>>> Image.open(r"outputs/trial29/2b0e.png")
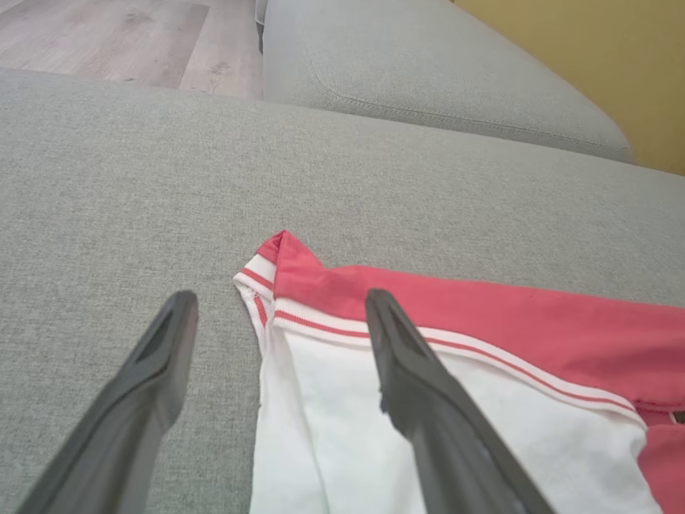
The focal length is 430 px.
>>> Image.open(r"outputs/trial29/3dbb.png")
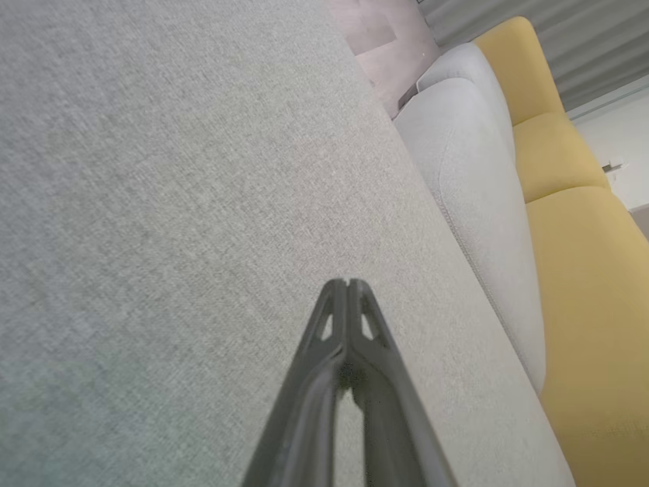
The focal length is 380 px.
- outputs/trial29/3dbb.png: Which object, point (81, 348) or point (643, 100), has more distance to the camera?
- point (643, 100)
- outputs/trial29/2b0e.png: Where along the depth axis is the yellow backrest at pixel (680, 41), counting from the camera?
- 74.2 cm
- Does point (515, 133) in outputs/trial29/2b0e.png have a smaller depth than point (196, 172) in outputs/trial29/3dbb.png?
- no
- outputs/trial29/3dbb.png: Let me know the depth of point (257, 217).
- 17.6 cm
